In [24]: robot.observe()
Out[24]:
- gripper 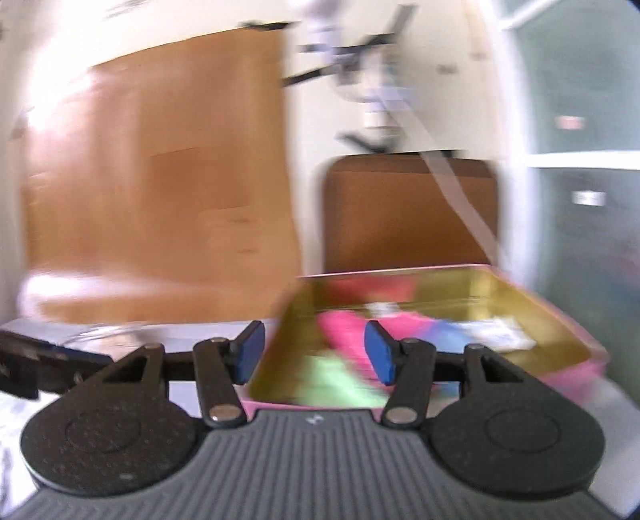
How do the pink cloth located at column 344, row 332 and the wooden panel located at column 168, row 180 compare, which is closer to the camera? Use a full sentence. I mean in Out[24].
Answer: Of the wooden panel located at column 168, row 180 and the pink cloth located at column 344, row 332, the one nearer the lens is the pink cloth.
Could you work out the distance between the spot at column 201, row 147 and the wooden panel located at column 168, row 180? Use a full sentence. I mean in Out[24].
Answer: In the real scene, the spot at column 201, row 147 and the wooden panel located at column 168, row 180 are separated by 8.5 cm, point to point.
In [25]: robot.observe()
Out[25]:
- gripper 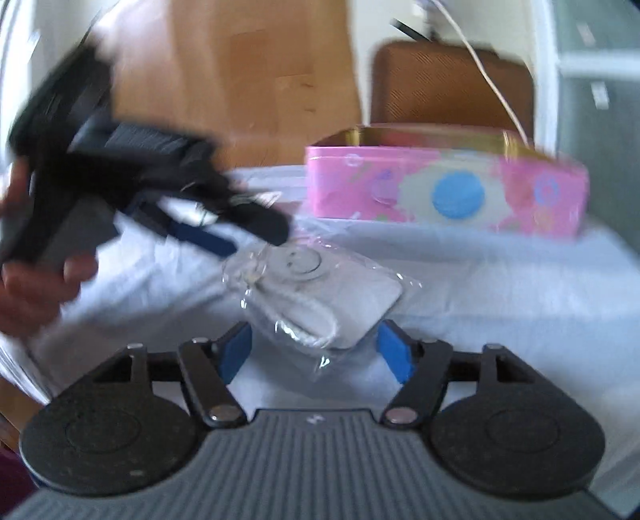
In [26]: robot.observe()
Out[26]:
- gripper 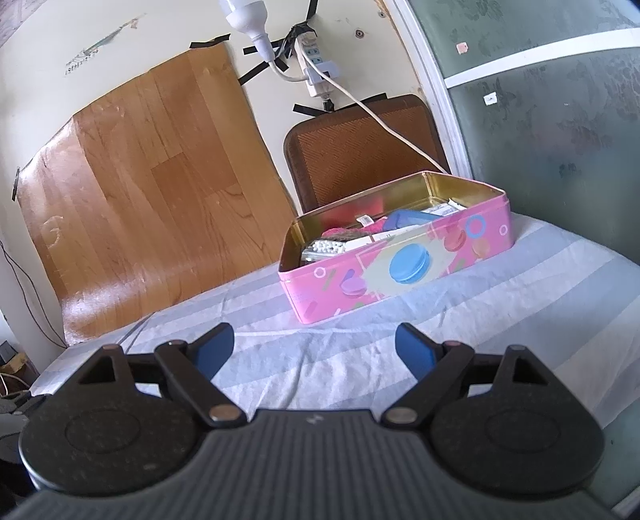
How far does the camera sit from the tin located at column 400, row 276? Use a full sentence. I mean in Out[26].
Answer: As far as I can tell, the tin located at column 400, row 276 is 32.1 cm from the camera.
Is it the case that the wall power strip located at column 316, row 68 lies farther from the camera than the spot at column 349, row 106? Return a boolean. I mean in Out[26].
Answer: False
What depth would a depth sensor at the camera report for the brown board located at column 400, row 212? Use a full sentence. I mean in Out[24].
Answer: As far as I can tell, the brown board located at column 400, row 212 is 47.5 cm from the camera.
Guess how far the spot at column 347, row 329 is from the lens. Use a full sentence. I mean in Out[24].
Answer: The spot at column 347, row 329 sits 34.3 cm from the camera.
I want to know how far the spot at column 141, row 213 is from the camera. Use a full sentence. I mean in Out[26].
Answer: The distance from the camera to the spot at column 141, row 213 is 61.3 cm.
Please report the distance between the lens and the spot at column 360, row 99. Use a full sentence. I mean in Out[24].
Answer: From where the picture was taken, the spot at column 360, row 99 is about 45.7 cm away.
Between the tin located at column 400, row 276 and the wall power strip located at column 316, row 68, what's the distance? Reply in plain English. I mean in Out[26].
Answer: Straight-line distance, the tin located at column 400, row 276 to the wall power strip located at column 316, row 68: 42.5 cm.
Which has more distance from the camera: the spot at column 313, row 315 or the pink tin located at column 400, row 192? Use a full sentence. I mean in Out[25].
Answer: Of the pink tin located at column 400, row 192 and the spot at column 313, row 315, the more remote from the camera is the pink tin located at column 400, row 192.
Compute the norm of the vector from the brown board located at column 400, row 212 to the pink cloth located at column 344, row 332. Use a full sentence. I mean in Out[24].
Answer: A straight line from the brown board located at column 400, row 212 to the pink cloth located at column 344, row 332 would be 23.6 cm long.
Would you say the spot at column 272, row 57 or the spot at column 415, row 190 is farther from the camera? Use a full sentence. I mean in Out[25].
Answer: For the spot at column 272, row 57 versus the spot at column 415, row 190, the deeper object is the spot at column 272, row 57.
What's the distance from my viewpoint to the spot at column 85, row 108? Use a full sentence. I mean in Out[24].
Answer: The spot at column 85, row 108 sits 42.0 cm from the camera.
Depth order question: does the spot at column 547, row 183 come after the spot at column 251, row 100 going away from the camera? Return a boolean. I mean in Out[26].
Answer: False
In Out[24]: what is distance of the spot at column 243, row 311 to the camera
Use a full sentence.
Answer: The spot at column 243, row 311 appears at a camera distance of 52.4 cm.
